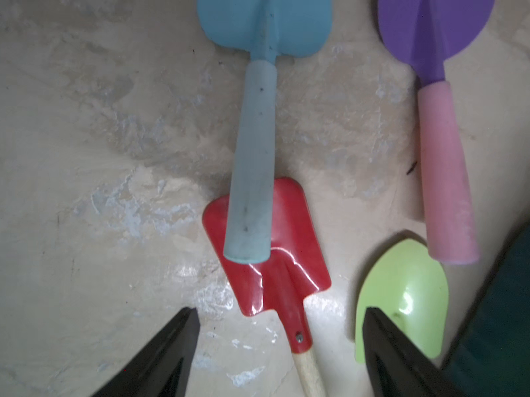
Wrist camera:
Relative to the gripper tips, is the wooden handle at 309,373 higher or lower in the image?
lower
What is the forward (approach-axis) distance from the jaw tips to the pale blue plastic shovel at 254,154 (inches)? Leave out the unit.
2
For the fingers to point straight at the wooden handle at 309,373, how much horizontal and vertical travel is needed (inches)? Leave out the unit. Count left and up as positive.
(-1, -3)
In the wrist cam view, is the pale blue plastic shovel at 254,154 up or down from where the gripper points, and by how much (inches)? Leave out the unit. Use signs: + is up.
2
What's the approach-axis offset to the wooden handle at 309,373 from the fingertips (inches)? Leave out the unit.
1
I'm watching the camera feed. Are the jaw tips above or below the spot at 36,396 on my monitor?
above
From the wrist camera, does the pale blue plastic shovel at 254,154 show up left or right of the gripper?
left
